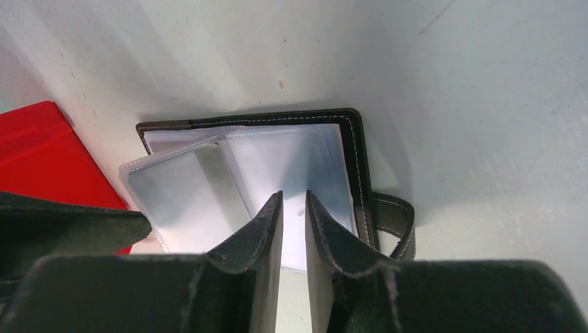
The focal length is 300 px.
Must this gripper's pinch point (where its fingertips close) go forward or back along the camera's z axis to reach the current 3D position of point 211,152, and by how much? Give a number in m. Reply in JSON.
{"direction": "forward", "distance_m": 0.021}

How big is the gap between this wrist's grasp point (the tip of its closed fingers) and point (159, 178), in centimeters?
7.2

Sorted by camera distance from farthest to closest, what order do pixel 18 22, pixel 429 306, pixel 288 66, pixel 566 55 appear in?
pixel 18 22 > pixel 288 66 > pixel 566 55 > pixel 429 306

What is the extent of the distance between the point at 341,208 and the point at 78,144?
0.253m

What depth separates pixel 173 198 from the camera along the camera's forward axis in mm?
163

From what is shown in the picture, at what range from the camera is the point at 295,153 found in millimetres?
144

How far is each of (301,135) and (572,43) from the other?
94 mm

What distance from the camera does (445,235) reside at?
5.18 inches

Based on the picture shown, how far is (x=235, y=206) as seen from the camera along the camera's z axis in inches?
7.25

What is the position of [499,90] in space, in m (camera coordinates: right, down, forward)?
(0.066, -0.025, 0.096)

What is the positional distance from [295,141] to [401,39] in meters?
0.062

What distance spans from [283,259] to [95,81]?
180 mm

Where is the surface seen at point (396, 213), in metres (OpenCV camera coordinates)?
(0.045, 0.021, 0.134)

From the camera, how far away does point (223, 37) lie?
13.8 centimetres

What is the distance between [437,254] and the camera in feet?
0.456

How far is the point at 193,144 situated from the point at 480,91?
14.1 cm

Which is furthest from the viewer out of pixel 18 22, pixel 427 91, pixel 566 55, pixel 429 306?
pixel 18 22

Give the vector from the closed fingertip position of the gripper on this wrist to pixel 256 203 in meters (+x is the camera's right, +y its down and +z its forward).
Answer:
(-0.022, 0.005, 0.026)

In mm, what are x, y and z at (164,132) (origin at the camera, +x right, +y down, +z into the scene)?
(-85, -22, 191)

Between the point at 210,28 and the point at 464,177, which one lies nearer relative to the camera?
the point at 464,177

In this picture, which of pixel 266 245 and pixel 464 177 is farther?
pixel 464 177

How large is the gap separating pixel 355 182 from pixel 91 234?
13.4 centimetres

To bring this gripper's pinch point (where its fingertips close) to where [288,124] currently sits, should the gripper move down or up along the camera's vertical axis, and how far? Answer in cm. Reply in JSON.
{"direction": "up", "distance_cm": 3.6}

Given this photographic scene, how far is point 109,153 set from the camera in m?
0.253

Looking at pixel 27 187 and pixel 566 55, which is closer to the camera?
pixel 566 55

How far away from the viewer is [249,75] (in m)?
0.141

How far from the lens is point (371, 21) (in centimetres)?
10.4
